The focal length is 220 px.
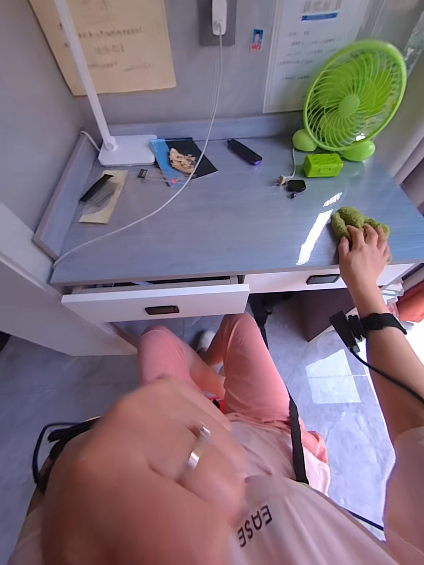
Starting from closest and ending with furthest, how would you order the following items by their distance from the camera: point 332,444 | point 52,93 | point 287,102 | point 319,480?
point 319,480 → point 52,93 → point 287,102 → point 332,444

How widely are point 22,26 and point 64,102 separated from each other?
13.2cm

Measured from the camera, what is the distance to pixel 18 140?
460 millimetres

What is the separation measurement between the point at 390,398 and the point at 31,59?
3.146ft

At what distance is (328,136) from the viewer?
0.605 m

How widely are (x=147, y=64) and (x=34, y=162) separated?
38.2 cm

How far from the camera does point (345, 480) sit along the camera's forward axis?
82.2 cm

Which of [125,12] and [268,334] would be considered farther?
[268,334]

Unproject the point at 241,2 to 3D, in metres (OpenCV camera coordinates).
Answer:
(0.066, -0.622, 0.482)

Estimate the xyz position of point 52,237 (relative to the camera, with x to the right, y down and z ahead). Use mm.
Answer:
(-342, -96, 465)

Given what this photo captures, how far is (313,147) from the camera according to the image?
0.643 metres

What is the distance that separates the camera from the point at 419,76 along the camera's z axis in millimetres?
559

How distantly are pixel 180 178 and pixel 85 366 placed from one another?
3.371ft

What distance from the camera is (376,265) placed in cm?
42.3

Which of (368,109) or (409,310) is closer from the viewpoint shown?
(368,109)

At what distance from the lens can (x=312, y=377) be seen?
3.325ft

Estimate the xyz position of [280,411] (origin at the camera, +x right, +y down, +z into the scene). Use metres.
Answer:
(0.153, 0.288, 0.484)

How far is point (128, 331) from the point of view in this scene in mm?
789

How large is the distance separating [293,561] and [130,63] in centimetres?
92.4

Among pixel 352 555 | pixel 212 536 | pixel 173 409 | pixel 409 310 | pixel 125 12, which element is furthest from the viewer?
pixel 409 310

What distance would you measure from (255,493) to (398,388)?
24.3cm

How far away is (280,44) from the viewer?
1.775 ft

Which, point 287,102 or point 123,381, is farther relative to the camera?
point 123,381
